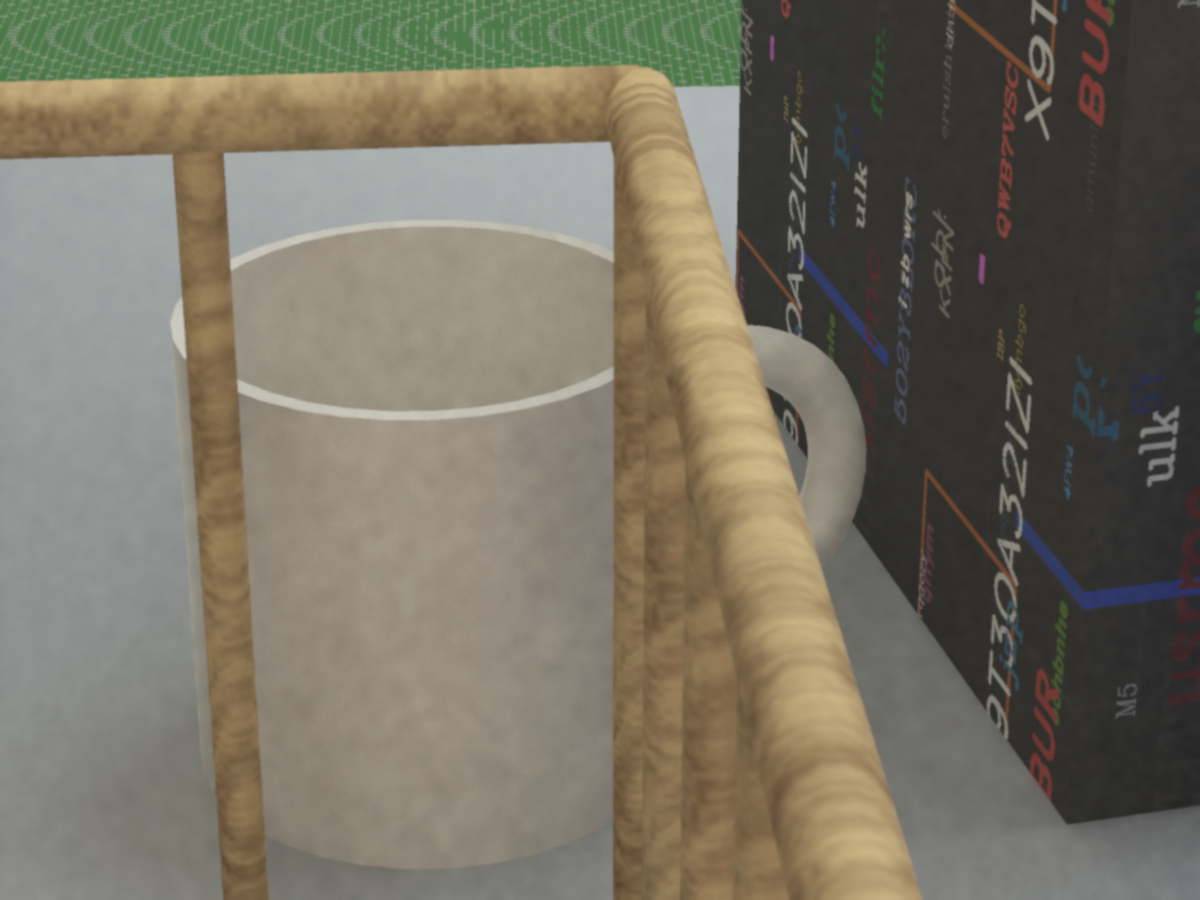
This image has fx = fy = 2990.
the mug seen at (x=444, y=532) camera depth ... 45.3 centimeters
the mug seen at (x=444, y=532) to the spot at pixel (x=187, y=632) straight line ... 11.1 centimeters
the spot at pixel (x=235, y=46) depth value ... 289.6 centimeters
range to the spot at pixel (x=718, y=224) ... 72.8 centimeters
